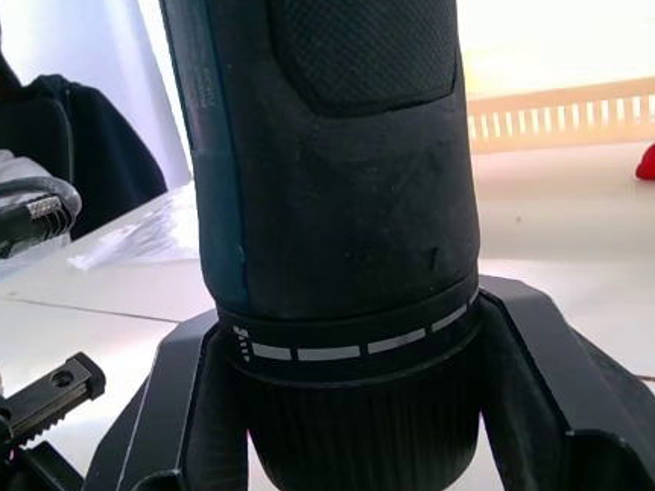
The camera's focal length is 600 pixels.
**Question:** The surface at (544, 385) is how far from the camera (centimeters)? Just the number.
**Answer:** 6.4

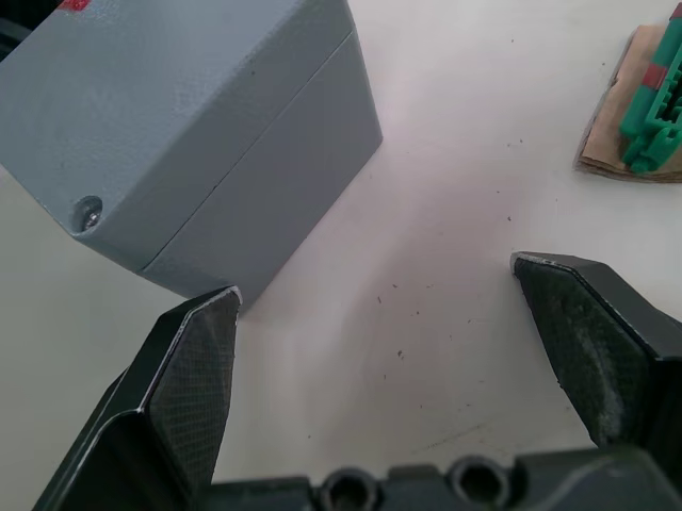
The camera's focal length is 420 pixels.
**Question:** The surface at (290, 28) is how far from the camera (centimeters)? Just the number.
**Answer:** 7.8

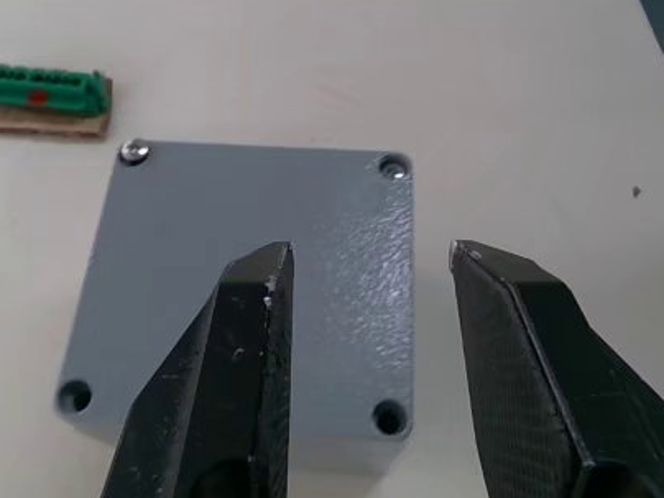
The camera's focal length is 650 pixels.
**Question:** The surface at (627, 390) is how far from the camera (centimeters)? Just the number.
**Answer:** 6.6

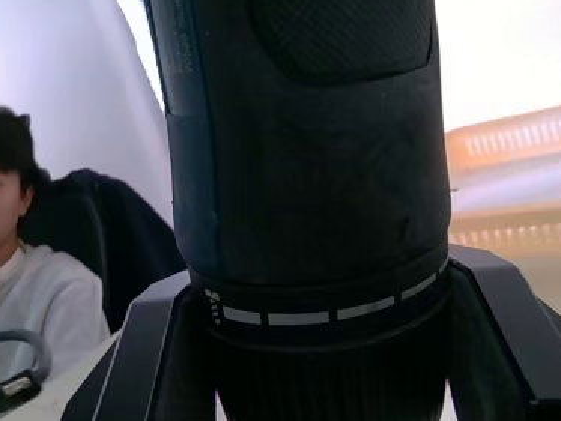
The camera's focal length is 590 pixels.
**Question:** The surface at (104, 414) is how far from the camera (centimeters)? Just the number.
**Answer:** 6.2

